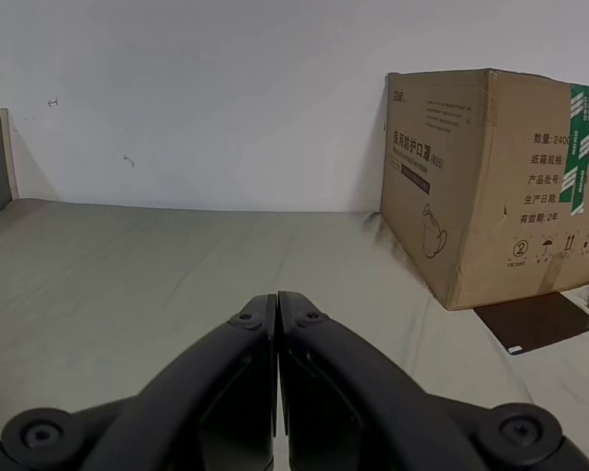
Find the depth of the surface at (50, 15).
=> 85.1 centimetres.
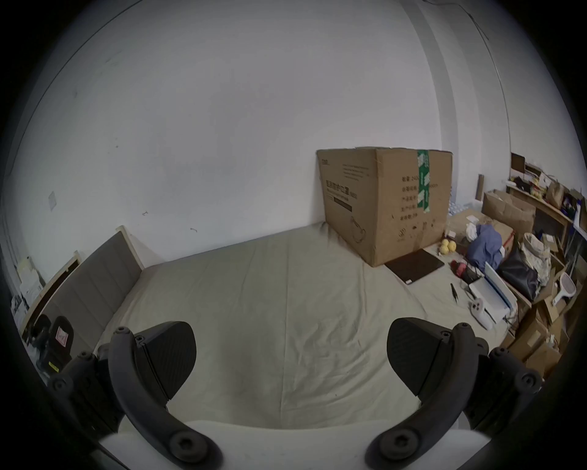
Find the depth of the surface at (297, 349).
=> 44.9 centimetres.
